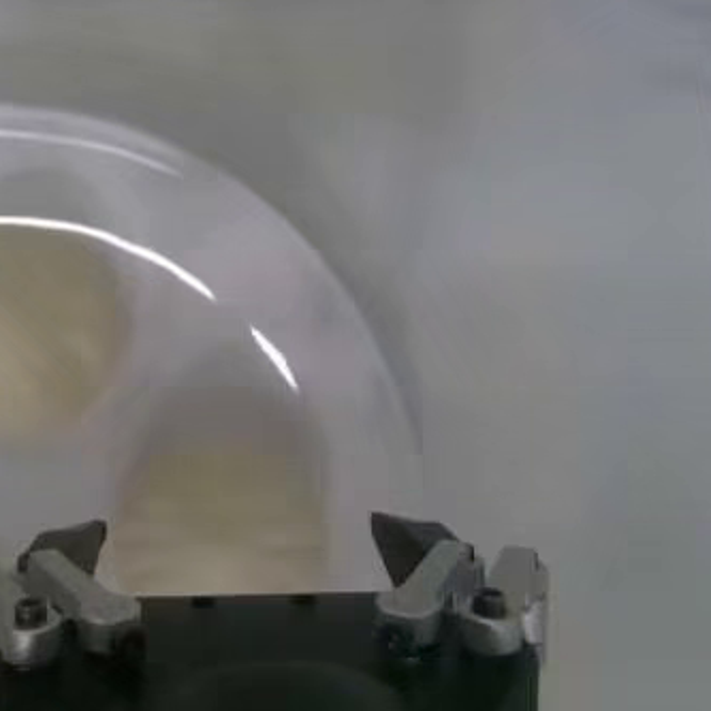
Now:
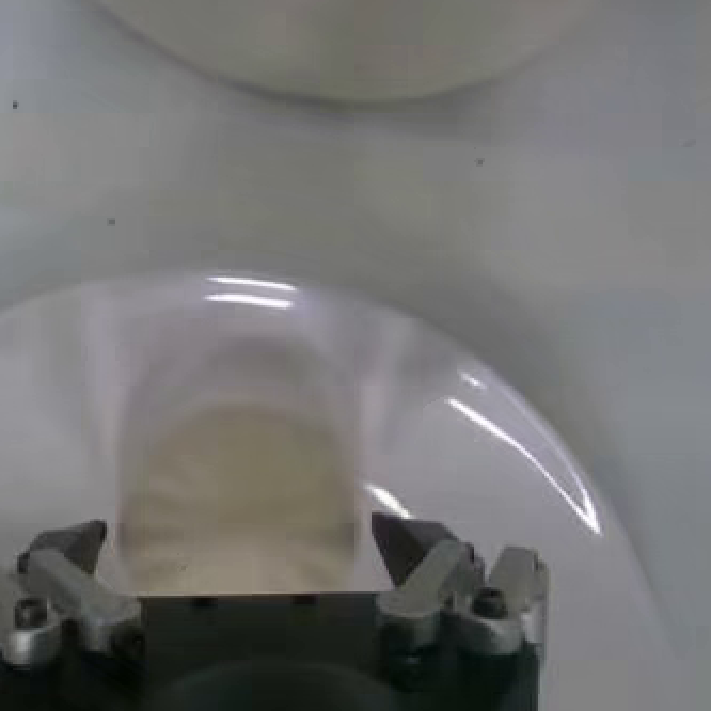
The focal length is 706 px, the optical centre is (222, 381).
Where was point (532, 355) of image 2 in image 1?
[306, 172]
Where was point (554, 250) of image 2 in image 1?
[324, 79]
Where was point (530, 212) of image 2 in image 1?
[301, 46]
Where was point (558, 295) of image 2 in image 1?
[329, 119]
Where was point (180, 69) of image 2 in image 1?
out of view
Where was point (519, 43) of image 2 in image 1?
out of view
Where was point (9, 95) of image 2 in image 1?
out of view
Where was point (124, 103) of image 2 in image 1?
out of view
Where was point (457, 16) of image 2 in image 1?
out of view
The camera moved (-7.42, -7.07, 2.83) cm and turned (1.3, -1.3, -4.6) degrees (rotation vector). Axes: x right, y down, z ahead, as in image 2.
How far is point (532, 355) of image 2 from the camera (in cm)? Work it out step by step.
Match in image 1: (306, 172)
Lens distortion: small
With the camera's turn undone = (306, 172) rotated by (-1.3, 1.3, 4.6) degrees = (338, 197)
Shift in x = 338 - 532 = -194 px
Pixels from centre = 338 - 222 = 116 px
Depth = (focal length * move right - pixels from centre * move ahead) / shift = (706 * (-7.42) - 116 * 2.83) / (-194) = (-5238.52 - 328.28) / (-194) = -5566.8 / (-194) = 28.7 cm
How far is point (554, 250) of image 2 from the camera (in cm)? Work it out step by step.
Match in image 1: (324, 79)
Lens distortion: small
With the camera's turn undone = (324, 79) rotated by (-1.3, 1.3, 4.6) degrees = (363, 106)
Shift in x = 363 - 554 = -191 px
Pixels from centre = 363 - 222 = 141 px
Depth = (focal length * move right - pixels from centre * move ahead) / shift = (706 * (-7.42) - 141 * 2.83) / (-191) = (-5238.52 - 399.03) / (-191) = -5637.55 / (-191) = 29.5 cm
